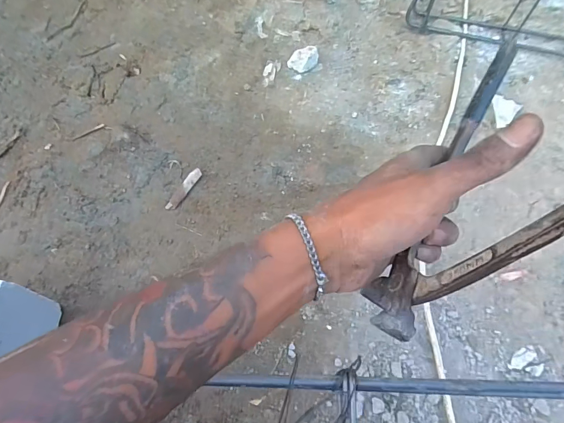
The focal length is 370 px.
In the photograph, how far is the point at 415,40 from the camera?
2.505 feet

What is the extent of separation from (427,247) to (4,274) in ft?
1.98

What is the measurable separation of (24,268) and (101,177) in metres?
0.18

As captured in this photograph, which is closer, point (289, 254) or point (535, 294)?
point (289, 254)

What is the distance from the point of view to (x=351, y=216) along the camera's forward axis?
187 mm

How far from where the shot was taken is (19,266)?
0.56 meters

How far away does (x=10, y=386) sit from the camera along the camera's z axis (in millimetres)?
143

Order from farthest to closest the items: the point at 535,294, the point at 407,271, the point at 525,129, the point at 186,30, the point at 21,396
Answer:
the point at 186,30, the point at 535,294, the point at 407,271, the point at 525,129, the point at 21,396

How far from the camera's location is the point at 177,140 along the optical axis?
2.224 feet

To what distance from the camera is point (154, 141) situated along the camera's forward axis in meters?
0.67

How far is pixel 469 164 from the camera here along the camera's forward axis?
177 millimetres

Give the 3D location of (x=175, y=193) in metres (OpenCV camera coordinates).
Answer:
(-0.184, -0.031, 0.635)

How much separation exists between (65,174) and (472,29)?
84.7 centimetres

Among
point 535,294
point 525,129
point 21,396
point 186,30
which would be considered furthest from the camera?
point 186,30

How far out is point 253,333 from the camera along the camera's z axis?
0.617ft

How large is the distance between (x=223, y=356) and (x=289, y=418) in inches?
14.58

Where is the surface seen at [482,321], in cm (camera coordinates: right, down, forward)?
(30.6, 16.9, 56.1)

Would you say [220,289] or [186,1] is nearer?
[220,289]

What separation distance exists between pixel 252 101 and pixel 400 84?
0.29 metres

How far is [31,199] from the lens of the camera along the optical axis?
607 mm

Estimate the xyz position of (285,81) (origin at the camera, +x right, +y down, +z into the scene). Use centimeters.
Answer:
(0.6, -26.2, 74.0)

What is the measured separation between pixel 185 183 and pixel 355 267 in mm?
493

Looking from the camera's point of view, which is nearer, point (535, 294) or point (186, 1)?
point (535, 294)
